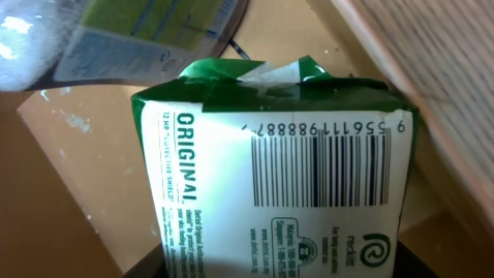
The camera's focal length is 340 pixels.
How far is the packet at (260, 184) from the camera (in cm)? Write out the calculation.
True size: about 4.8 cm
Edge pixels: (151, 186), (405, 183)
Size in pixels = sqrt((405 - 151)^2 + (186 - 183)^2) = 254 px
Depth = focal length * true size / size in pixels = 340 * 4.8 / 254 = 6.4 cm
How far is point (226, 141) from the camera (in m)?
0.06
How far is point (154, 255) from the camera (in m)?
0.07
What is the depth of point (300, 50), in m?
0.17
